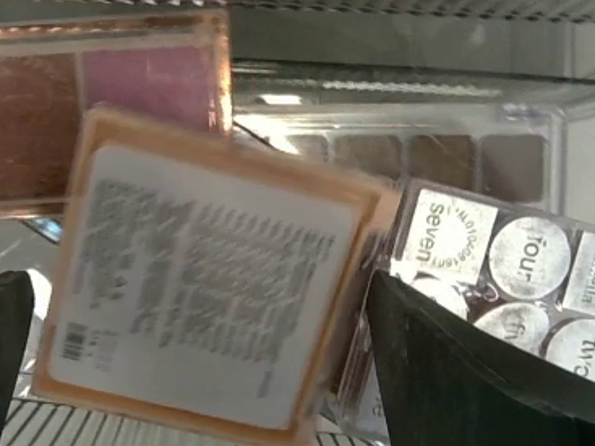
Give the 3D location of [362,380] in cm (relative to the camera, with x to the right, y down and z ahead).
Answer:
(1.5, 3.8, 15.7)

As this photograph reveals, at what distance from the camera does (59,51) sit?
14.4 centimetres

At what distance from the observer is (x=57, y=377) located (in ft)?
0.444

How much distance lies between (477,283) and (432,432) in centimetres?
5.4

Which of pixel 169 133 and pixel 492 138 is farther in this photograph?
pixel 492 138

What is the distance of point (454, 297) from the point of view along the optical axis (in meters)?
0.155

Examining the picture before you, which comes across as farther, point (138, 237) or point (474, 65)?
point (474, 65)

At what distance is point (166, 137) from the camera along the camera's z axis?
131 mm

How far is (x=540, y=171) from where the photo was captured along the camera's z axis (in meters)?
0.255

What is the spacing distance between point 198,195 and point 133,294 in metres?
0.026

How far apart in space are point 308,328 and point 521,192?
141mm

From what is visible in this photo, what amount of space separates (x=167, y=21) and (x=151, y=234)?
0.051m

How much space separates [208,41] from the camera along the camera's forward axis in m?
0.147

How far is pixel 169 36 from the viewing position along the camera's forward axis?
14.6 cm

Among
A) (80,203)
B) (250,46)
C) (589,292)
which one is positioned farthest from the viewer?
(250,46)

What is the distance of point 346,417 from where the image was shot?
15.7cm

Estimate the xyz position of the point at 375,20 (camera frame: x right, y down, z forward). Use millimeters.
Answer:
(29, -76, 242)

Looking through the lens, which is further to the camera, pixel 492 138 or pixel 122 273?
pixel 492 138

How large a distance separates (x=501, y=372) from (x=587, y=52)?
20.2 cm

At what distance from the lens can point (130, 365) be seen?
13.7 cm

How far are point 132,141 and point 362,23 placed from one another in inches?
5.47

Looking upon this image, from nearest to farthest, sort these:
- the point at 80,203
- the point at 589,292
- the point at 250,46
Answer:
the point at 80,203
the point at 589,292
the point at 250,46

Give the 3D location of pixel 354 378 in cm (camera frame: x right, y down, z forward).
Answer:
(1.3, 3.8, 15.7)
